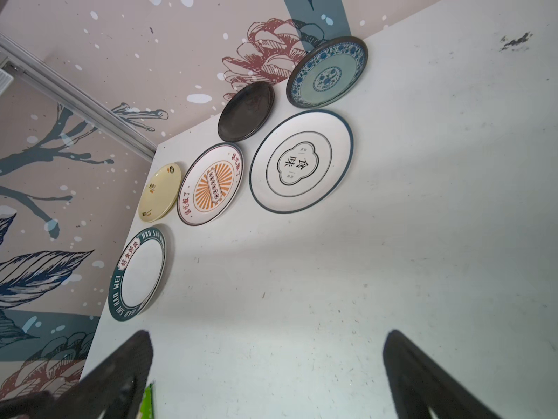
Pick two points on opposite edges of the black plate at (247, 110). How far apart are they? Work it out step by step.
Physical span ≈ 14.8 cm
Edge pixels: (222, 138), (271, 85)
Span in pixels = √((271 - 222)² + (138 - 85)²) = 72 px
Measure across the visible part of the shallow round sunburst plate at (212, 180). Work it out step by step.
Physical span ≈ 17.7 cm
Edge pixels: (190, 224), (230, 143)
Span in pixels = √((230 - 190)² + (224 - 143)²) = 90 px
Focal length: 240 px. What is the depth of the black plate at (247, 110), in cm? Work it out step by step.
Depth = focal length × physical span / span in pixels = 240 × 14.8 / 72 = 49.3 cm
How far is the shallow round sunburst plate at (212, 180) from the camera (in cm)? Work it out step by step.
Depth = focal length × physical span / span in pixels = 240 × 17.7 / 90 = 47.2 cm
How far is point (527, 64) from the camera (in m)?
0.270
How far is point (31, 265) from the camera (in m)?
0.502
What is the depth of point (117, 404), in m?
0.077
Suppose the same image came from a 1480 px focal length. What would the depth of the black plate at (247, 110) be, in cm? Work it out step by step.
Depth = focal length × physical span / span in pixels = 1480 × 14.8 / 72 = 304.2 cm
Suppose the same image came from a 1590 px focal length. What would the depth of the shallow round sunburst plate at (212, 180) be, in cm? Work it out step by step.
Depth = focal length × physical span / span in pixels = 1590 × 17.7 / 90 = 312.7 cm
